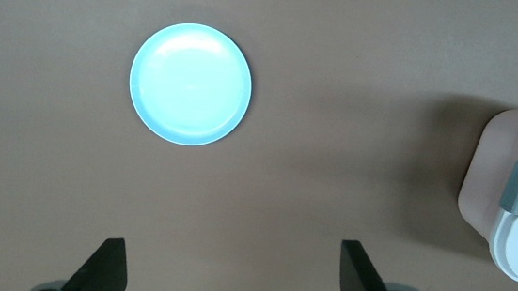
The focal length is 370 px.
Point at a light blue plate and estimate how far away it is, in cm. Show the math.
Position in the image: (191, 74)
Edge pixels: (190, 23), (190, 145)
Apparent span = 145 - 23 = 122 px
Real span: about 18.5 cm
Depth = focal length * real span / apparent span = 370 * 18.5 / 122 = 56.1 cm
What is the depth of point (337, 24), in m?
0.552
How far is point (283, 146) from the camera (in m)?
0.586
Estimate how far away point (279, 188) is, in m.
0.598
